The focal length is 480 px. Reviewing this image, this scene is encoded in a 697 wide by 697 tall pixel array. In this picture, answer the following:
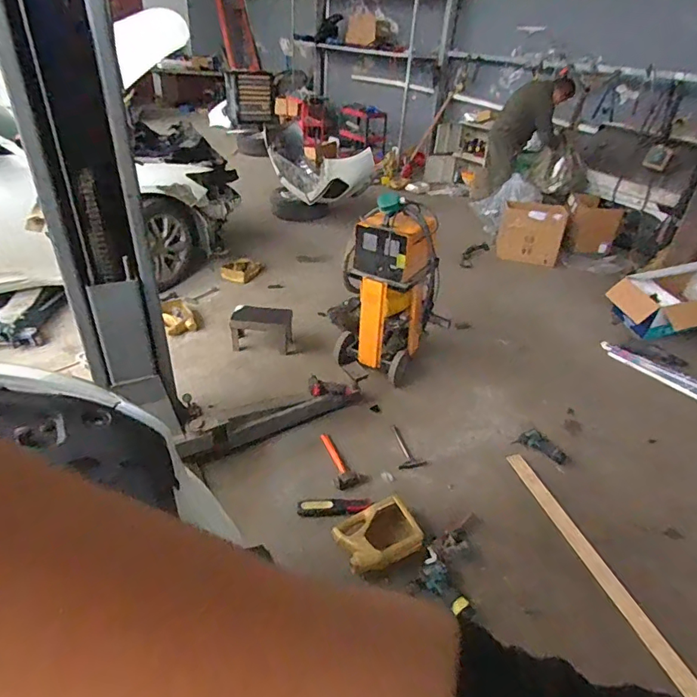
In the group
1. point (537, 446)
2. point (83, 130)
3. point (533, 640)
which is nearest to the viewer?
point (83, 130)

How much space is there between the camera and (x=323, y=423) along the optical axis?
7.096 feet

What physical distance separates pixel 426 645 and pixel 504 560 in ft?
1.287

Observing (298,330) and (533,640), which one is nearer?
(533,640)

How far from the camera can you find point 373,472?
2064mm

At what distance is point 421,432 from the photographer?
7.487 ft

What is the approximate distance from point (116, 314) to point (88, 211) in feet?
1.139

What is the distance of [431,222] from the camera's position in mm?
2311

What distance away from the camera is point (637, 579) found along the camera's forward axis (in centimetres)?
182.0

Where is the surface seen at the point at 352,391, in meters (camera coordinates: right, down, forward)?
(0.021, 0.212, 2.341)

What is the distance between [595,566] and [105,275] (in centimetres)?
199.0

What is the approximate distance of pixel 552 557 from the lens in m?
1.762

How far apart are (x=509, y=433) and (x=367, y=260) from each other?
1086 millimetres

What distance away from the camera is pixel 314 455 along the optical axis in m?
2.066

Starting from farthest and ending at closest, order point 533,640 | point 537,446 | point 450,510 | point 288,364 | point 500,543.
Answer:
point 288,364 → point 537,446 → point 450,510 → point 500,543 → point 533,640

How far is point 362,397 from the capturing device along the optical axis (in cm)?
233.7

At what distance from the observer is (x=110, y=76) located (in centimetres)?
131.8

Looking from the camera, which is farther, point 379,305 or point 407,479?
point 379,305

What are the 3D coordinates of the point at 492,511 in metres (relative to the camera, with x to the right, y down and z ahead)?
(0.587, 0.666, 1.936)

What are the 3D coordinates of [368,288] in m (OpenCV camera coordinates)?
(0.101, -0.298, 2.360)

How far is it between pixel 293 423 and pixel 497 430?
1.004 metres

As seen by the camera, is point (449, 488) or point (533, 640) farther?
point (449, 488)

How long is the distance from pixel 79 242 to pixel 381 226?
1.194 m
